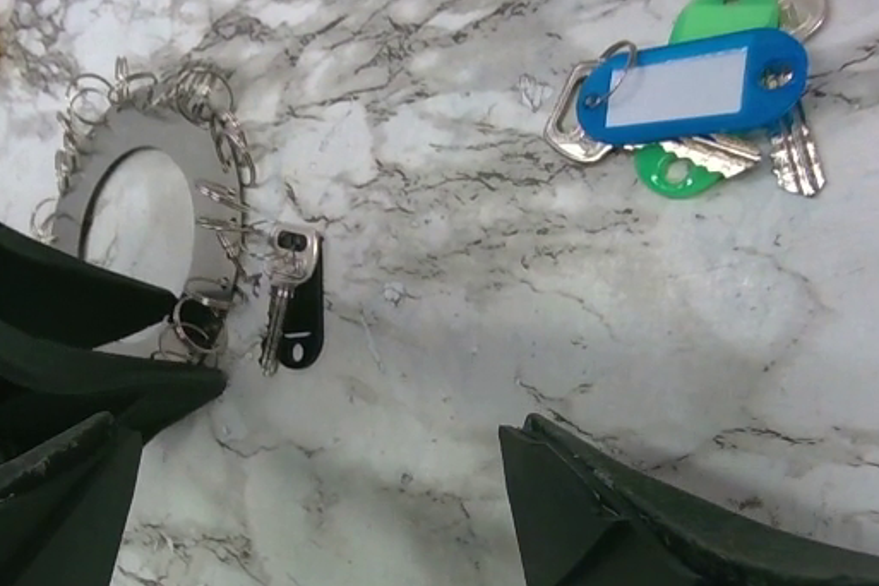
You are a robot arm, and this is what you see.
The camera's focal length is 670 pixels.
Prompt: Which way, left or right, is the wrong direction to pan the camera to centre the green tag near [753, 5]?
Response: left

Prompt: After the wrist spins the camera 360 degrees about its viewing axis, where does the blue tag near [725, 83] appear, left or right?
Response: right

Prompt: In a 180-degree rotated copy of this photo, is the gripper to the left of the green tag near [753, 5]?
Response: no

